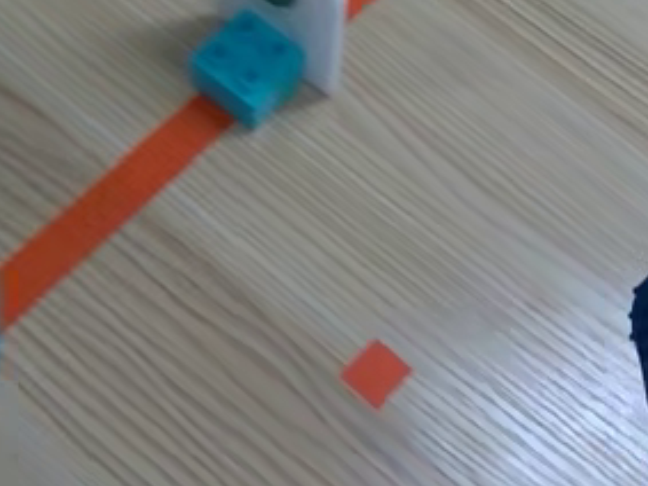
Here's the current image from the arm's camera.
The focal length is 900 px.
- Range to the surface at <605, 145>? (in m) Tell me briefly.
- Somewhere near 0.369m.
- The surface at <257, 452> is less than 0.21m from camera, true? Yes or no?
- No.
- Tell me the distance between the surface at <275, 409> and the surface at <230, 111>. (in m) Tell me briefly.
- approx 0.120m
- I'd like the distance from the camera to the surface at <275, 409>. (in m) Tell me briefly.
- Approximately 0.312m.
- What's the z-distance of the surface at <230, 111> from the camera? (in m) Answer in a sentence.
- It's about 0.357m away.
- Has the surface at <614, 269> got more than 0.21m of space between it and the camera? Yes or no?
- Yes.
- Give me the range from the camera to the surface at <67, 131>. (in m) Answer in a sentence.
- The surface at <67, 131> sits about 0.351m away.
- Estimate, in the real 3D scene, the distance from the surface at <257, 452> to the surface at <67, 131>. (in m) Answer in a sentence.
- They're about 0.143m apart.
